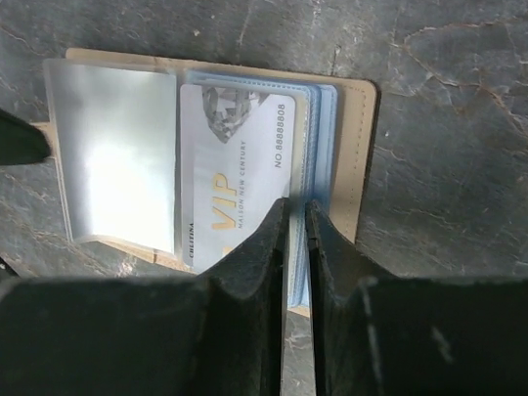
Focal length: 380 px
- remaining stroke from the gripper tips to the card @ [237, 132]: 2.8 centimeters.
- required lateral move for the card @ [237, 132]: Left.
